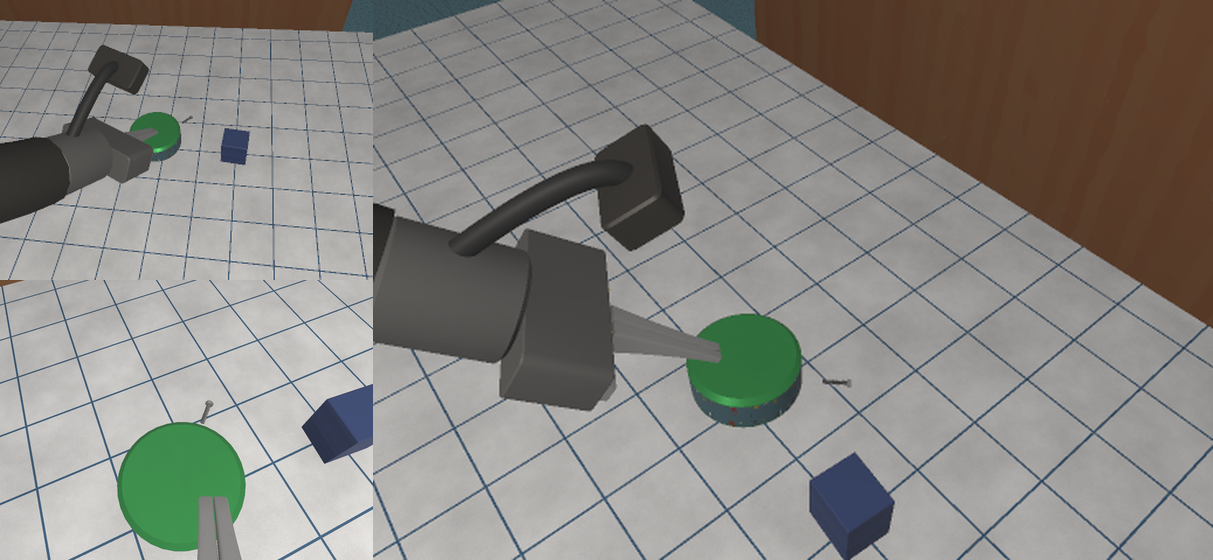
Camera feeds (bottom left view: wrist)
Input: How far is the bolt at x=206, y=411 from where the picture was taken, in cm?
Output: 21.8
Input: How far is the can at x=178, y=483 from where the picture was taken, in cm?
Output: 16.0
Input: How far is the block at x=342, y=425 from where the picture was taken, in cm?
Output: 16.6
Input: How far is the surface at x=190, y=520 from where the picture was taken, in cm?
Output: 14.9
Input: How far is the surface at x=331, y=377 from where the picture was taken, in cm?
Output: 23.8
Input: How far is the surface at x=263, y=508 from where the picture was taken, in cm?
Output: 18.5
